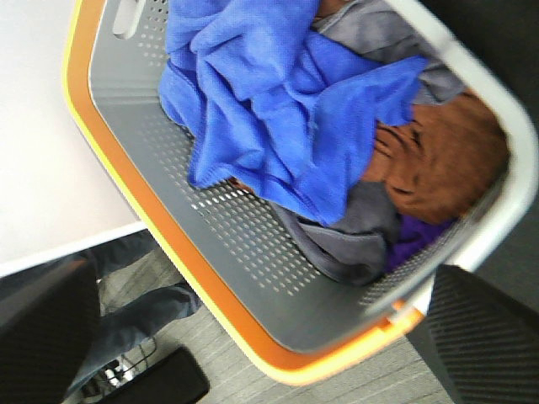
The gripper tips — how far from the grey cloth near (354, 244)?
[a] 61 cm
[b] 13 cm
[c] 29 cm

c

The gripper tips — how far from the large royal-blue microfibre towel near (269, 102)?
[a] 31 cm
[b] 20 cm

a

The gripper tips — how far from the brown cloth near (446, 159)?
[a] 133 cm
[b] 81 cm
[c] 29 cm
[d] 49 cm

c

